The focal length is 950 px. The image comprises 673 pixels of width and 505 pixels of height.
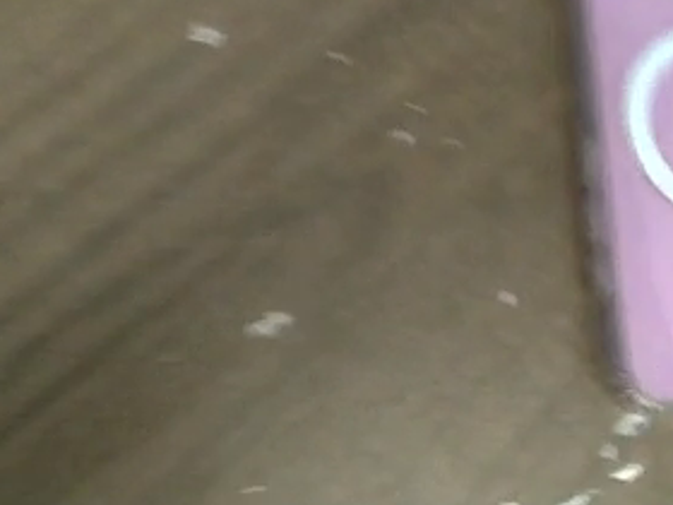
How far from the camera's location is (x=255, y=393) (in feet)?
0.744

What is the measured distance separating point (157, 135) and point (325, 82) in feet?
0.153

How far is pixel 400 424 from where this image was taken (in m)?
0.231

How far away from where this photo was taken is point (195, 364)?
226 mm

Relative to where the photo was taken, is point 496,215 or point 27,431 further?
point 496,215

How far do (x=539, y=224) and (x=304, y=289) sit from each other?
6.5 centimetres

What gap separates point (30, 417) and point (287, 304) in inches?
2.60

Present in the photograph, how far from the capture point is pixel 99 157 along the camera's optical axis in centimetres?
23.3

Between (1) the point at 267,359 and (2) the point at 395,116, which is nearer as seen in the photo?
(1) the point at 267,359

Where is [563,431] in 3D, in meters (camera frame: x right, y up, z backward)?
(0.056, -0.044, -0.238)

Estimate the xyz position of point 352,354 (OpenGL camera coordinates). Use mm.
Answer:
(4, -25, -233)

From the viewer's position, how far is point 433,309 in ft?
0.784

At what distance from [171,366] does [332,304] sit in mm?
42

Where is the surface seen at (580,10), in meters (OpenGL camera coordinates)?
(0.067, 0.067, -0.260)

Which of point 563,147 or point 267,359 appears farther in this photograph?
point 563,147

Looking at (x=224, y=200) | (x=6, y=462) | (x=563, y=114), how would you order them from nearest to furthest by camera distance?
(x=6, y=462) < (x=224, y=200) < (x=563, y=114)

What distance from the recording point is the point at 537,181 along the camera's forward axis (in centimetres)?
25.2

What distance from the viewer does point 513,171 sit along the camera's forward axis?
0.824 ft

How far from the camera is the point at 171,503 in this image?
0.714 ft

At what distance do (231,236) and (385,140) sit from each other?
0.048 m

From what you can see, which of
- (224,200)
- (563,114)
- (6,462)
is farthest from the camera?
(563,114)

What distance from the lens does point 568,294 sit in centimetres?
24.6

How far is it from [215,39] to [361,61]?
39 millimetres
